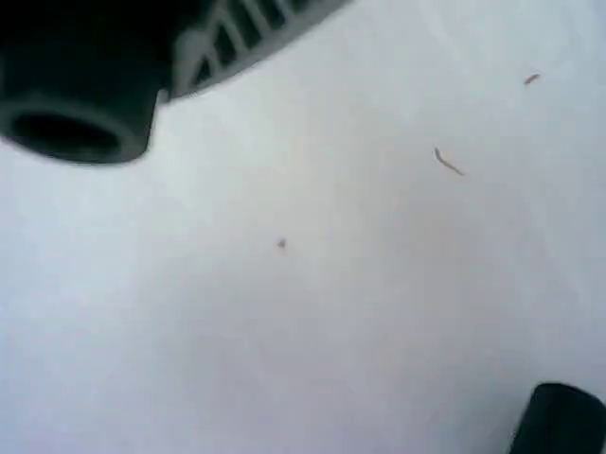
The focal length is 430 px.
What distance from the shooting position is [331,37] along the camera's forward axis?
18.5 centimetres

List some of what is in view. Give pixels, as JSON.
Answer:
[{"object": "sleeve", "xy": [77, 94]}]

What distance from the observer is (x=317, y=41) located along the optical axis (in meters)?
0.186
